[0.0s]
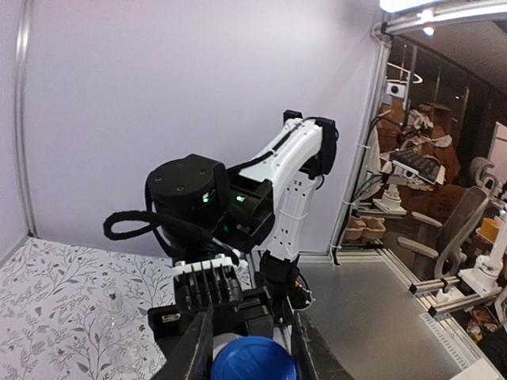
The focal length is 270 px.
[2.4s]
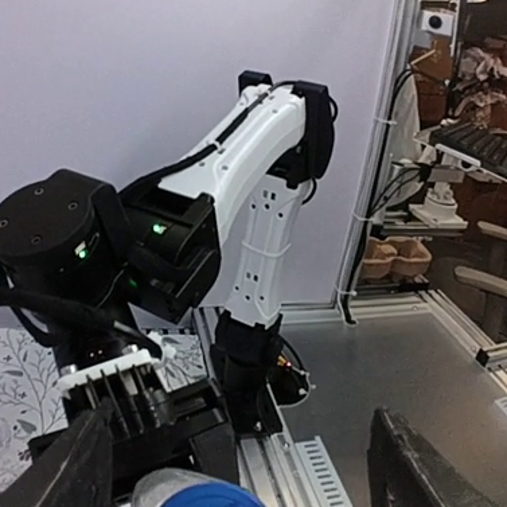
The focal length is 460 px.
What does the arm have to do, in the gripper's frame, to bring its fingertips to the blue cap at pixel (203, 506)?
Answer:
8 millimeters to the left; 11 millimeters down; 14 millimeters back
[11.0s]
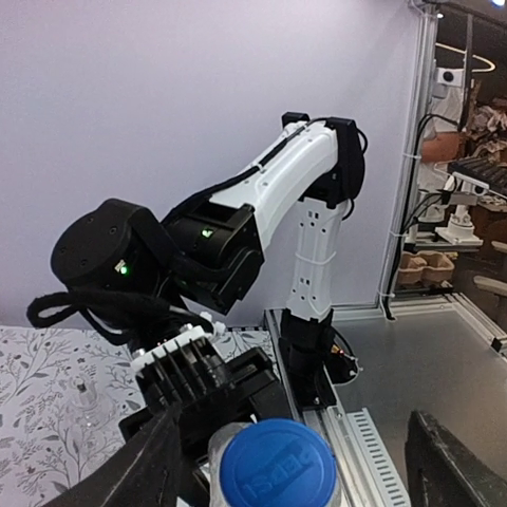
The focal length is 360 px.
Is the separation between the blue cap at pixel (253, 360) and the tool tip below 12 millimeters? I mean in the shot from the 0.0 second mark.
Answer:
no
